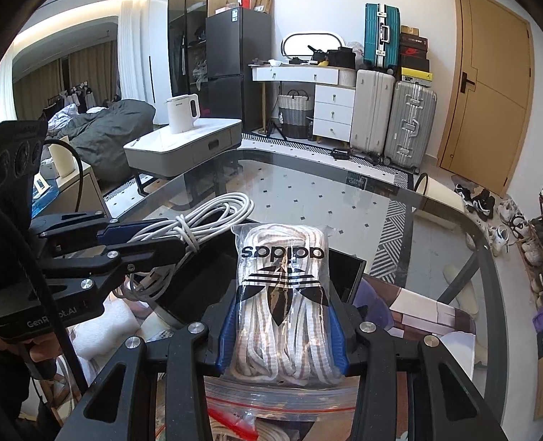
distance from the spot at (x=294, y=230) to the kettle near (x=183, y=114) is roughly 49.9 inches
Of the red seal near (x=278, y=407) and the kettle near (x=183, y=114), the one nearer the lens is the red seal.
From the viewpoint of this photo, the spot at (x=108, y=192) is 54.2 inches away.
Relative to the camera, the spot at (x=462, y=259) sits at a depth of 10.3 inches.
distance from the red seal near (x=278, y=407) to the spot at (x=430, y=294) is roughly 10.0 inches
